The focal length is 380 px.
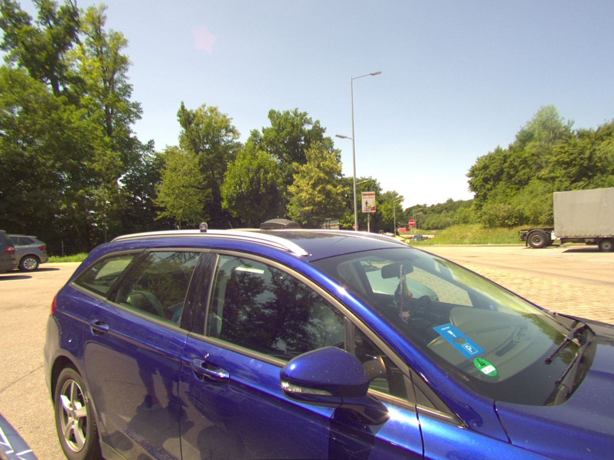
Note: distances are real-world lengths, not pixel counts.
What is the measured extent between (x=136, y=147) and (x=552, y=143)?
46.5 m

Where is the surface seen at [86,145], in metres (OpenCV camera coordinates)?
(-17.06, -6.31, 29.04)

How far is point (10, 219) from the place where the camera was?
976 inches

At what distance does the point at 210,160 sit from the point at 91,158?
1662 centimetres

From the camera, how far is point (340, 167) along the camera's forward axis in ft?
79.6

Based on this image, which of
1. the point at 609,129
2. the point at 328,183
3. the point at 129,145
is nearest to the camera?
the point at 328,183

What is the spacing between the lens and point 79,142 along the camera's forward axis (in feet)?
91.0

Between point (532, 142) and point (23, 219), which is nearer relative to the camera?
point (23, 219)

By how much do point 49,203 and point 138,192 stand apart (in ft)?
43.5

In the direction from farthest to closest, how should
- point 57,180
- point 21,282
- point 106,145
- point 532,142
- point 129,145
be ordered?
1. point 532,142
2. point 129,145
3. point 106,145
4. point 57,180
5. point 21,282

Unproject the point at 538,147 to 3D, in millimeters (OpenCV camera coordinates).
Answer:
(26552, -9275, 44678)

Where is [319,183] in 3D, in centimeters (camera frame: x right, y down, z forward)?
(79, -300, 2537)

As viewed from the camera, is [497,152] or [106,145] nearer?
[106,145]

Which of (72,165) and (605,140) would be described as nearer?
(72,165)

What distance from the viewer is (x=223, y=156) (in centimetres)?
5049

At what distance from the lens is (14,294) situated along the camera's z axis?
9.61 m

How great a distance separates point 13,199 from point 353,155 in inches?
867

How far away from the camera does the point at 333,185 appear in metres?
24.6

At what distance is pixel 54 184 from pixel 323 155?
19.4 meters

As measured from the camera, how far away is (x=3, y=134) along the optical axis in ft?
84.8

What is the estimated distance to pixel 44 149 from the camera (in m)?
24.6

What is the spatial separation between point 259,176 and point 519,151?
36510 millimetres

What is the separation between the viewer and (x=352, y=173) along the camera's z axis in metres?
27.3
